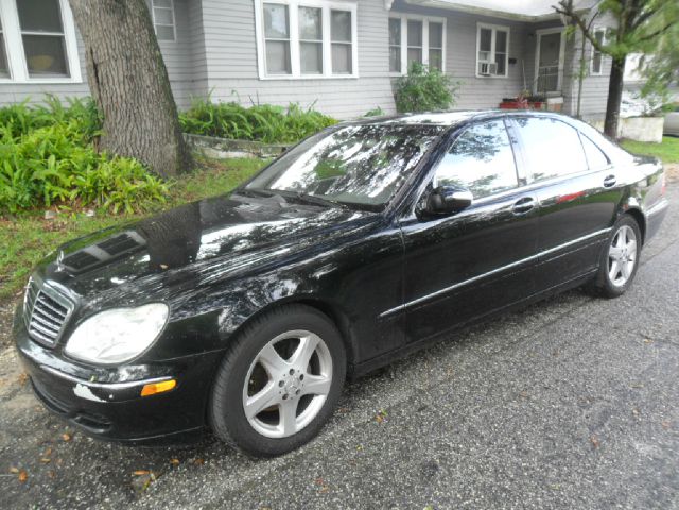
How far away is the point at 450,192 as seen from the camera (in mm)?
2975

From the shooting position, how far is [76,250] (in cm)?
307

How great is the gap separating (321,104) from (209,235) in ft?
36.1

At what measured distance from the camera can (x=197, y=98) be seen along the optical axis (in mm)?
11289

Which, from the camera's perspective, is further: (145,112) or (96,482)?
(145,112)

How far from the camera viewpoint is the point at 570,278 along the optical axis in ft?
13.5

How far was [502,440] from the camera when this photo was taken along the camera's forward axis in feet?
8.79

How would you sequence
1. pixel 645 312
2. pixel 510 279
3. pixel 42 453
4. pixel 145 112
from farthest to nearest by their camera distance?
pixel 145 112
pixel 645 312
pixel 510 279
pixel 42 453

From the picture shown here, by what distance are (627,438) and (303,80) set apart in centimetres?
1163

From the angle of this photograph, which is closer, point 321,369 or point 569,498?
point 569,498

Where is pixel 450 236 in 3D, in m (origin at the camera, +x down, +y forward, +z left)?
(-0.11, 3.15, -0.64)

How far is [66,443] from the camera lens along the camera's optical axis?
2.78m

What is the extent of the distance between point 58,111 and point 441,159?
7.07 m

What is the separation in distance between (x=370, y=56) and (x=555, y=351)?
11.9m

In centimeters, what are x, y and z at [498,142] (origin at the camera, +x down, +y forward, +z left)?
(-74, 360, -104)

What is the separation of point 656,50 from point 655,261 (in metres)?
6.48

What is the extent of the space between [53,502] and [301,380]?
118 centimetres

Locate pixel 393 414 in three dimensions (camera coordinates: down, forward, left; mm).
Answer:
(854, 2924, -286)

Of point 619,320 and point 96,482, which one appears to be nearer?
point 96,482

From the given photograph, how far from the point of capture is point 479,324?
11.6 ft

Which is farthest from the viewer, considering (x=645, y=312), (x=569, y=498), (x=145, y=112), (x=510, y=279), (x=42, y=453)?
(x=145, y=112)

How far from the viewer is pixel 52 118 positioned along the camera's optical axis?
26.2 ft

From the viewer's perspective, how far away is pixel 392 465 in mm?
2516
